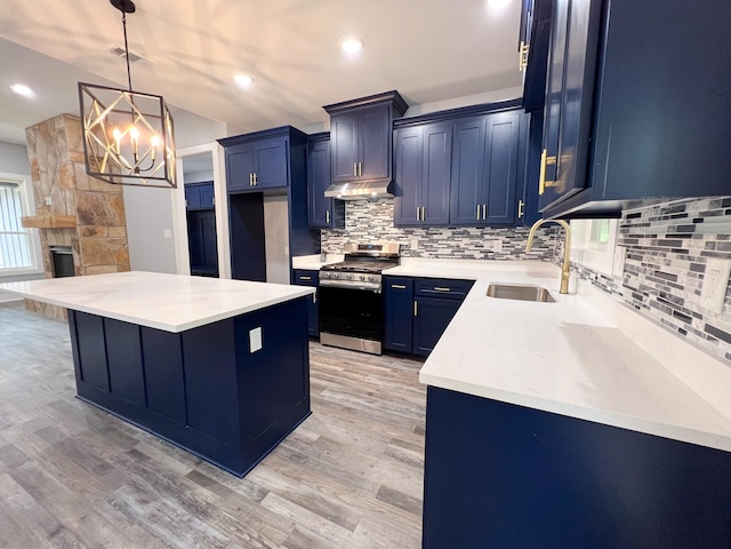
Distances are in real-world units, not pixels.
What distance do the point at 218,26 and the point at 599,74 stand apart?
244 cm

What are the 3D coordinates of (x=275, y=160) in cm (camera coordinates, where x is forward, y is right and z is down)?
(341, -105, -133)

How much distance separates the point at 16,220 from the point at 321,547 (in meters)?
7.82

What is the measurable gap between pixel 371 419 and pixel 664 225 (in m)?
1.82

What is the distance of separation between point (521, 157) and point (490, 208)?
1.65 feet

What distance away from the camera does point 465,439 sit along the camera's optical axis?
76 cm

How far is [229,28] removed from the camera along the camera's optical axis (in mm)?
2021

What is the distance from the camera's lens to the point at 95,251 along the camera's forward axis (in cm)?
422

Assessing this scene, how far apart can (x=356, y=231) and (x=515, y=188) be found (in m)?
1.80

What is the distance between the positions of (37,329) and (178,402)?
401cm

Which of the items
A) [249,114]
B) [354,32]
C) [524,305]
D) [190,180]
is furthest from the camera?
[190,180]

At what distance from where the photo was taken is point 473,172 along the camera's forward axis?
2824 mm

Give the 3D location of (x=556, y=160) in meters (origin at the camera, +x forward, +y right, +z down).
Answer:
(0.85, 0.56, -0.33)

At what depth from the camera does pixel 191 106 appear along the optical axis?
131 inches

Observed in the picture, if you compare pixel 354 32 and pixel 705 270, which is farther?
pixel 354 32

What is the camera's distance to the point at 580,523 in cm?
66

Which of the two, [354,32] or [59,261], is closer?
[354,32]

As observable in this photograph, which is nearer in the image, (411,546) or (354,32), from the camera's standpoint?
(411,546)

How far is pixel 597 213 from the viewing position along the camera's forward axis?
3.73 feet

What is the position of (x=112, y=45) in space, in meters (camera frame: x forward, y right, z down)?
(2.23, -1.94, -1.75)

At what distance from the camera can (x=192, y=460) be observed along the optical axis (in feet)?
5.41

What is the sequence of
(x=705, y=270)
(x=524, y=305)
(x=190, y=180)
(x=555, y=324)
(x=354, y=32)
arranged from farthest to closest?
(x=190, y=180)
(x=354, y=32)
(x=524, y=305)
(x=555, y=324)
(x=705, y=270)

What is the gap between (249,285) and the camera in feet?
6.63
